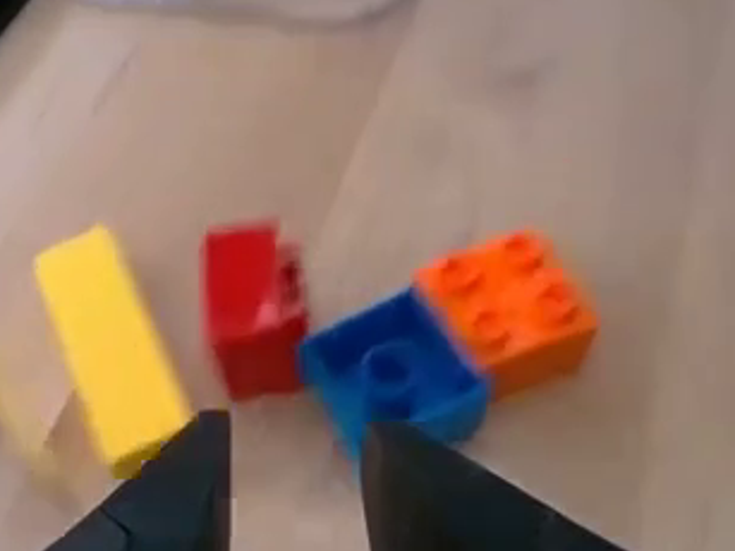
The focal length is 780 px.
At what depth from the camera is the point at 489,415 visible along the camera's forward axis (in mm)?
194

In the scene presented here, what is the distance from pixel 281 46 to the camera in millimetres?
280

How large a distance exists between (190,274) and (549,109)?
12.1 centimetres

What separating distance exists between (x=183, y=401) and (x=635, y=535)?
10.5 cm

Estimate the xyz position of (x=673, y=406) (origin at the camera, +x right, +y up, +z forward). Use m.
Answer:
(0.070, -0.031, 0.195)

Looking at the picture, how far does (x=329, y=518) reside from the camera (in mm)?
180

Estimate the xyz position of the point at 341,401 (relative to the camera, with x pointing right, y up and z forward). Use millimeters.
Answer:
(-7, -28, 174)

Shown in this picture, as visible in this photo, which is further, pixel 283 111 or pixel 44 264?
pixel 283 111

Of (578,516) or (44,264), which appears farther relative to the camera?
(44,264)

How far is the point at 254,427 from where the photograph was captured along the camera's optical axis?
0.193 m

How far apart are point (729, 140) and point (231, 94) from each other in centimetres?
15.1

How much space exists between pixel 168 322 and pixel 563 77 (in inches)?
5.74

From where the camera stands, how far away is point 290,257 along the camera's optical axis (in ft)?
0.632

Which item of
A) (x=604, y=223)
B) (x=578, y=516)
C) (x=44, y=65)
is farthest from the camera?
(x=44, y=65)

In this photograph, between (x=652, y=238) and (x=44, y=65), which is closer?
(x=652, y=238)

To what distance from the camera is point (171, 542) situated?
0.066 meters

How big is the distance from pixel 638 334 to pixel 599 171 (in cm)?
5.5

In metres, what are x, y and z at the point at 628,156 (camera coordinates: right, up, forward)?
(0.072, 0.033, 0.241)

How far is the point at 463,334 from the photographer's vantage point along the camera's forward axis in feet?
0.608

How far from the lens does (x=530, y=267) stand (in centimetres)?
19.4

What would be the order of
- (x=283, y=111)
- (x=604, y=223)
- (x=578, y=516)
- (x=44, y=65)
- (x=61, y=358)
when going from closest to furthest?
1. (x=578, y=516)
2. (x=61, y=358)
3. (x=604, y=223)
4. (x=283, y=111)
5. (x=44, y=65)

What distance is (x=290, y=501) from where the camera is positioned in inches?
7.17

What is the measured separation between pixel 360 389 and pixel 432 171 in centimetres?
8.8
